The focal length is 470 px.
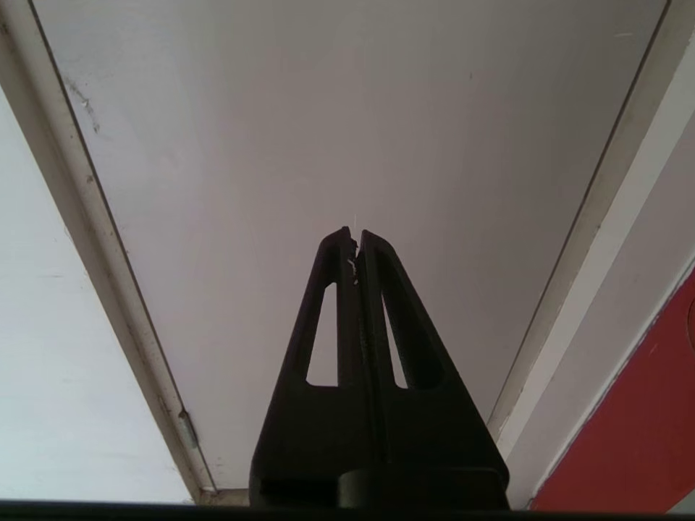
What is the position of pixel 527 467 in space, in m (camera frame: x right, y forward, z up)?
(0.319, 0.856, -0.370)

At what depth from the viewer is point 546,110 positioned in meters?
0.452

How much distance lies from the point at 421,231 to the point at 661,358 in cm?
33.2

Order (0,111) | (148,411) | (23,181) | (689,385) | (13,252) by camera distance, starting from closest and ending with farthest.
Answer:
(0,111)
(23,181)
(13,252)
(689,385)
(148,411)

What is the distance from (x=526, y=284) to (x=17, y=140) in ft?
1.876

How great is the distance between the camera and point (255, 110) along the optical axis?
42.6 centimetres

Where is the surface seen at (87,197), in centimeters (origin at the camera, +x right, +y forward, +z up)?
(-27.3, 47.3, 6.6)

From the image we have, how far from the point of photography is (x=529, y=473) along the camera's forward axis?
0.873m

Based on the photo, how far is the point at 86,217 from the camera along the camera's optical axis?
0.488 meters

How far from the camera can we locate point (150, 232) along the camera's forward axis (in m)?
0.505

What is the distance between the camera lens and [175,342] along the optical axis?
62.8 cm

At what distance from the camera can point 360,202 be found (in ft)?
1.644

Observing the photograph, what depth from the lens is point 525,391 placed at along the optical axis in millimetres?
743

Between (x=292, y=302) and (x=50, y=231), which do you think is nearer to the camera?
(x=50, y=231)

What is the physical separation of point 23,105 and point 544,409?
76.1cm

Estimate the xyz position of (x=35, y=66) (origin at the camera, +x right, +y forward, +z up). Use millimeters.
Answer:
(-270, 386, 168)

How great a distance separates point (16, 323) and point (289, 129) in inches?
16.47

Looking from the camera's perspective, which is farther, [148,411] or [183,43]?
[148,411]

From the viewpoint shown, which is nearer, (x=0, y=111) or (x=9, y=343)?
(x=0, y=111)

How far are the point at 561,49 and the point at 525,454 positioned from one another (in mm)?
667

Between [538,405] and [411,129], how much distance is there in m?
0.488

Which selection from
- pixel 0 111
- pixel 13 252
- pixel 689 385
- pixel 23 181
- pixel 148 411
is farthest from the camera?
pixel 148 411

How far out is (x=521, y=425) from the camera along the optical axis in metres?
0.768
